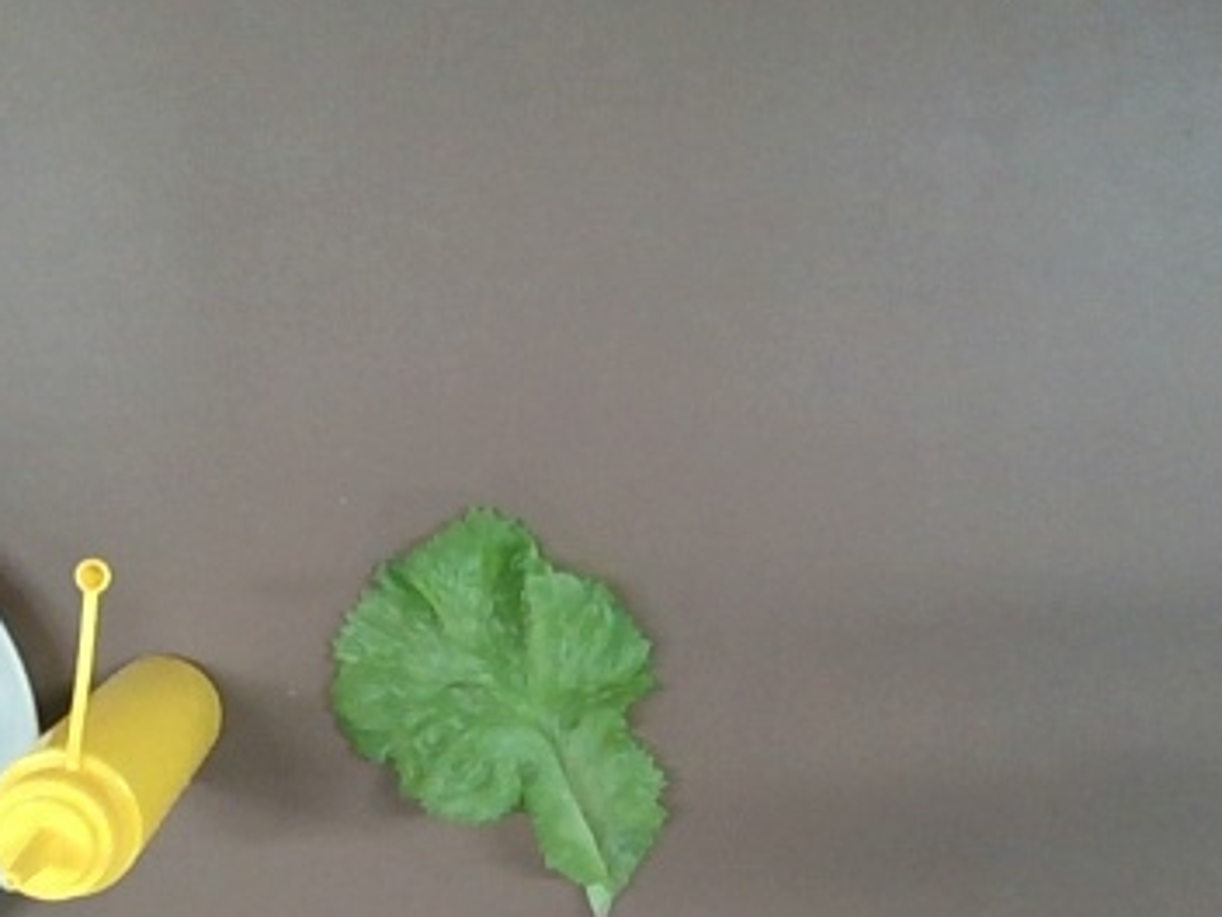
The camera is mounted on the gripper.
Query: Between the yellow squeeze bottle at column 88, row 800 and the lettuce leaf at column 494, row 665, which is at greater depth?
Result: It would be the lettuce leaf.
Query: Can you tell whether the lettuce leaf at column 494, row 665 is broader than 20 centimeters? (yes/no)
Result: no
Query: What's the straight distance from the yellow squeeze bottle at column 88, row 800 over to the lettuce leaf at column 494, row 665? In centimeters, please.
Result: roughly 18.4 centimeters
